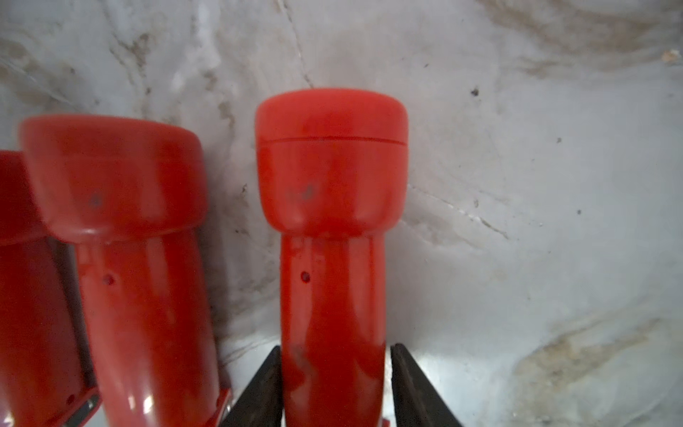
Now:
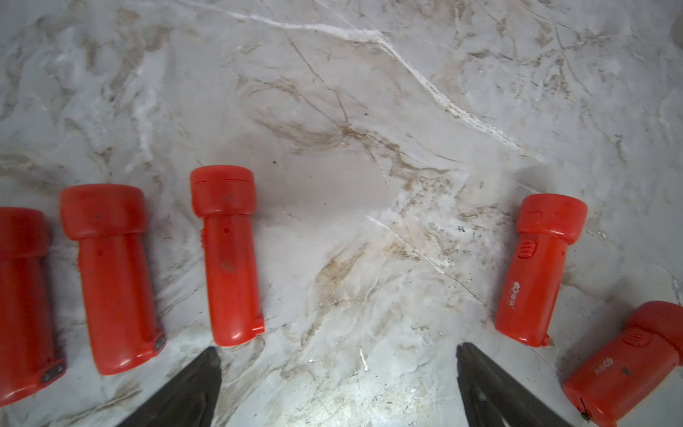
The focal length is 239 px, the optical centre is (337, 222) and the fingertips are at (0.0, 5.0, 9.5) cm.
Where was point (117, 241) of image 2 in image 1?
[144, 254]
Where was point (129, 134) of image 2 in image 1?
[178, 5]
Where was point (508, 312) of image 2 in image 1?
out of view
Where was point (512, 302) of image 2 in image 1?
out of view
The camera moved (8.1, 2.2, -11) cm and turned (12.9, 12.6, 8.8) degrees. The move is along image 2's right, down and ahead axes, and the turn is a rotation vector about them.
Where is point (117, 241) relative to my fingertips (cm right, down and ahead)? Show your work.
Match in image 1: (144, 254)
Lens distortion: small
With the camera's turn undone = (144, 254) rotated by (-12.9, -12.6, -8.8) degrees = (27, 374)
Parallax in y = 374 − 241 = 133 px
Pixels from centre = 374 − 222 = 152 px
Depth = (focal length × move down − pixels from centre × move ahead) ÷ parallax = (239 × 2.2 − 152 × (-11)) ÷ 133 = (525.8 − (-1672)) ÷ 133 = 2197.8 ÷ 133 = 16.5 cm
Right of the camera = (x − centre x) × depth ÷ focal length = (117 − 337) × 16.5 ÷ 239 = -15.2 cm
Down from the camera = (y − centre y) × depth ÷ focal length = (241 − 222) × 16.5 ÷ 239 = 1.3 cm
Offset = (right, down, depth) − fingertips = (-15.2, 1.3, 16.5) − (0.0, 5.0, 9.5) = (-15.2, -3.7, 7.0) cm
Is that point where the fingertips would close? no
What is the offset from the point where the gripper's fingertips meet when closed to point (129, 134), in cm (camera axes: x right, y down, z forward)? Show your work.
Match in image 1: (178, 5)
Lens distortion: small
With the camera's turn undone = (178, 5) rotated by (-12.9, -12.6, -8.8) degrees = (94, 87)
Parallax in y = 87 − 134 = -47 px
Pixels from centre = 87 − 222 = -135 px
Depth = (focal length × move down − pixels from centre × move ahead) ÷ parallax = (239 × 2.2 − (-135) × (-11)) ÷ (-47) = (525.8 − 1485) ÷ (-47) = -959.2 ÷ (-47) = 20.4 cm
Right of the camera ≈ -17.8 cm
Down from the camera ≈ -7.0 cm
Offset = (right, down, depth) − fingertips = (-17.8, -7.0, 20.4) − (0.0, 5.0, 9.5) = (-17.8, -12.0, 10.9) cm
Is that point where the fingertips would close? no
